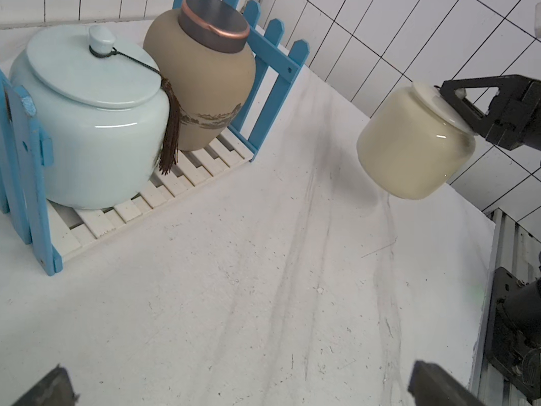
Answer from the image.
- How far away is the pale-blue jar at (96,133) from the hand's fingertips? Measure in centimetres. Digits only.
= 20.0
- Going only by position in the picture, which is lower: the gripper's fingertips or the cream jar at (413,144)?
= the gripper's fingertips
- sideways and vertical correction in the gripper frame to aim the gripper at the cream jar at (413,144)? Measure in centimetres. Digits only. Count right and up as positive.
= (21.2, -5.6)
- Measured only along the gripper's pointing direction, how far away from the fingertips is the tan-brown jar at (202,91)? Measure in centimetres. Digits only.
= 27.7
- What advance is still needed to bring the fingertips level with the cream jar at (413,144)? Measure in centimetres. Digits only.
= 32.4
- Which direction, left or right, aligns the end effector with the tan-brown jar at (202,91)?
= left
